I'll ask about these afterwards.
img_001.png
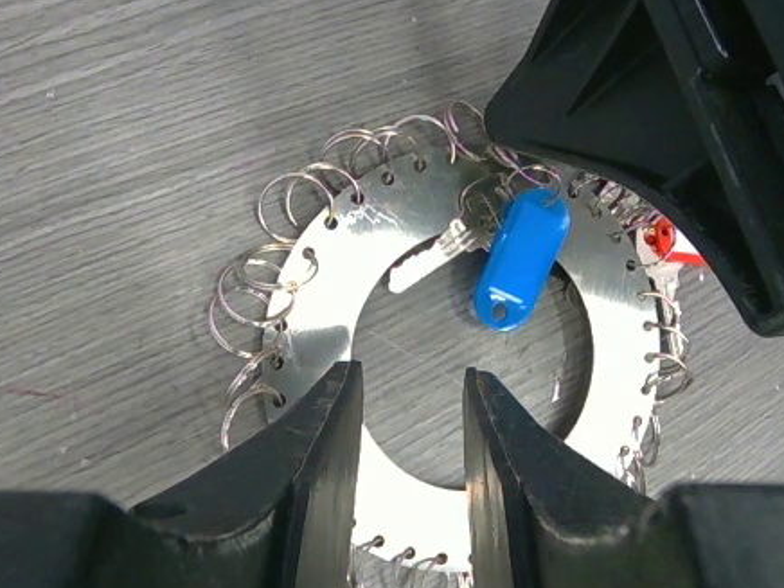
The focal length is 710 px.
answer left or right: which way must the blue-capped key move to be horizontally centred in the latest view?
left
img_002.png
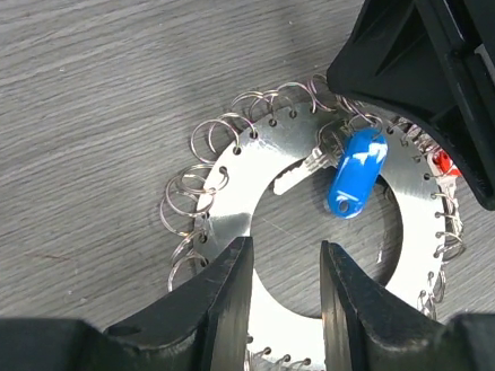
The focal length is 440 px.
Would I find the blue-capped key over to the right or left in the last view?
right
